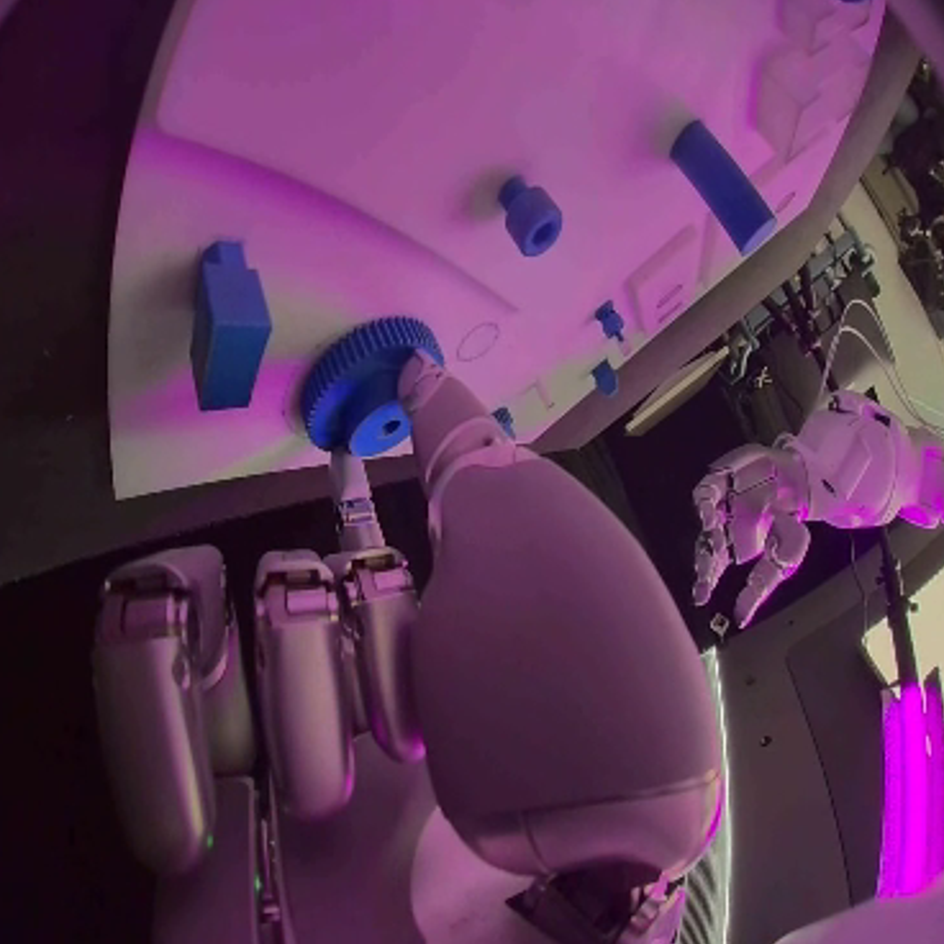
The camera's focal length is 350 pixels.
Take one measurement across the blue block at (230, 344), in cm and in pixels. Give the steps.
Physical span ~ 3.2 cm
Opposite edges: (227, 410), (235, 241)
Apparent span = sqrt((235 - 227)**2 + (410 - 241)**2) = 169 px
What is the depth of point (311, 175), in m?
0.051
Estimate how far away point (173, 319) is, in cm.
6.7
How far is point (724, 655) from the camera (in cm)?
196.8
